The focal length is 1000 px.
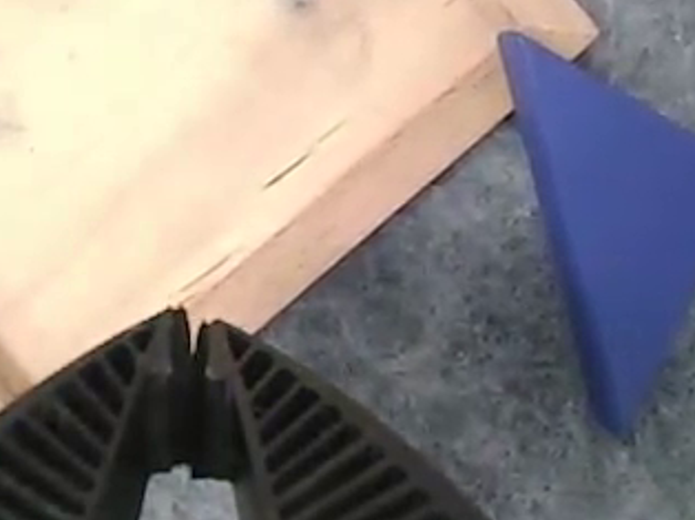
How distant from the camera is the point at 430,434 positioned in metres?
0.175

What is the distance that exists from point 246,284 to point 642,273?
0.211 feet

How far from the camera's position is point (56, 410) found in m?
0.108

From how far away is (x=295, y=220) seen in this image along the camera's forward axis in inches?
6.66

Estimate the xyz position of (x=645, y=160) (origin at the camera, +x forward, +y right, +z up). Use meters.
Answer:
(0.170, 0.048, 0.017)

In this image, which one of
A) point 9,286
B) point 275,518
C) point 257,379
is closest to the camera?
point 275,518

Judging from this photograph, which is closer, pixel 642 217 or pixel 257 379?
pixel 257 379

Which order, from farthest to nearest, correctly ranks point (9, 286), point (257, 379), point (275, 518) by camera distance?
point (9, 286)
point (257, 379)
point (275, 518)

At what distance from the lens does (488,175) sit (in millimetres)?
177

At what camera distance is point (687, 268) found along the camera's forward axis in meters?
0.171

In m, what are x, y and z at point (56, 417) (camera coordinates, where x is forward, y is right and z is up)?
(0.108, -0.031, -0.017)

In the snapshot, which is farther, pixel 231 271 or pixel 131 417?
pixel 231 271

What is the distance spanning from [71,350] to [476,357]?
0.225 feet

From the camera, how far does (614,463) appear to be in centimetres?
17.9

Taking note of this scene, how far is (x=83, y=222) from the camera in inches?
6.53

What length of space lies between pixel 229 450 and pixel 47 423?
0.022m

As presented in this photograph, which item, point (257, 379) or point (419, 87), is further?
point (419, 87)

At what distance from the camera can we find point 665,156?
0.560ft

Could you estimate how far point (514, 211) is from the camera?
17.8 cm

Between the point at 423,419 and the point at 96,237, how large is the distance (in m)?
0.063

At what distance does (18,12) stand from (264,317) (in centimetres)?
6.7

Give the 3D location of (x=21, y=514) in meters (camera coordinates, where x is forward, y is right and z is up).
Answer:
(0.095, -0.031, -0.024)

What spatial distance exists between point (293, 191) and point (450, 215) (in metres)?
0.028
